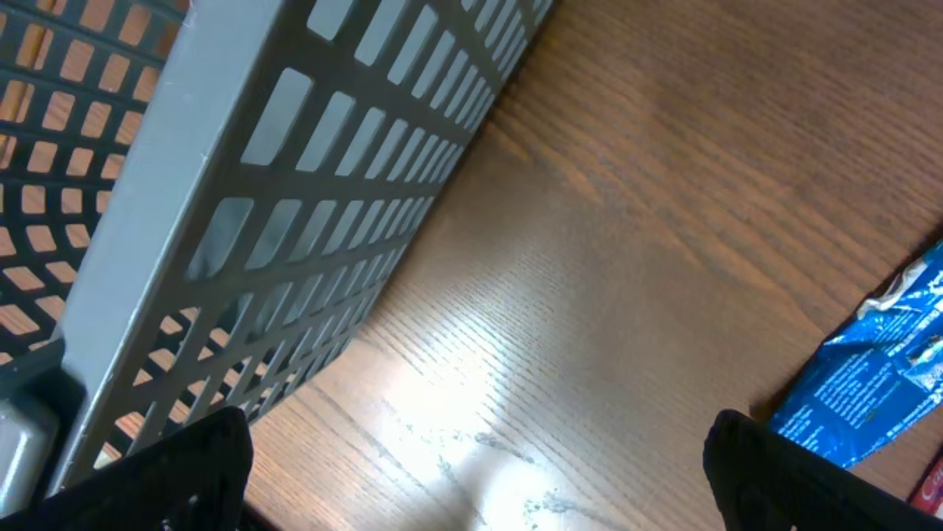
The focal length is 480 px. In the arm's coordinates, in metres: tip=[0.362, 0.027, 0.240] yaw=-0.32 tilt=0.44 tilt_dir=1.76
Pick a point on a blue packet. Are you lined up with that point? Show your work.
Blue packet: at (870, 385)
Where the gripper would land: (555, 289)
Error right in the image ≈ 0.184 m
Error up in the image ≈ -0.047 m
Image right, in the arm's axes = (cos(yaw), sin(yaw)) = (cos(-0.32), sin(-0.32)) = (0.949, -0.315)
Image up, in the arm's axes = (-sin(yaw), cos(yaw)) = (0.315, 0.949)
Move = error right · image right + error up · image up = 0.184 · (0.949, -0.315) + (-0.047) · (0.315, 0.949) = (0.160, -0.103) m
New position = tip + move = (0.362, 0.027) + (0.160, -0.103) = (0.522, -0.076) m
Distance to move = √(0.160² + (-0.103)²) = 0.190 m
Lined up (within 0.02 m)? 0.190 ≥ 0.02, so no
